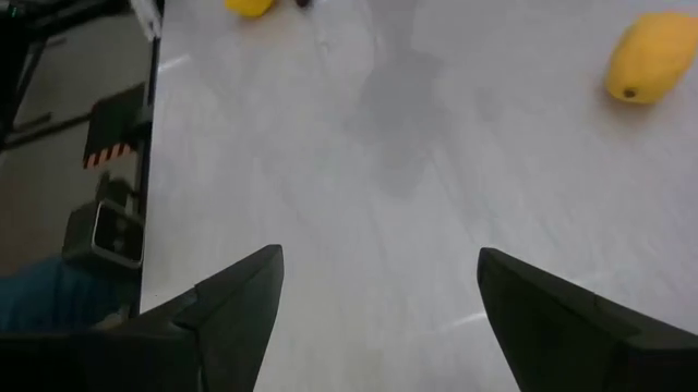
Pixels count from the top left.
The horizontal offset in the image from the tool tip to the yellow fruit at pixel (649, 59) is 18.0 cm right.
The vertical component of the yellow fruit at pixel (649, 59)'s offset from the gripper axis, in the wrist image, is 6.1 cm up.
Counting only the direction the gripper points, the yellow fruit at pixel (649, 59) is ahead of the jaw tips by 14.5 cm.
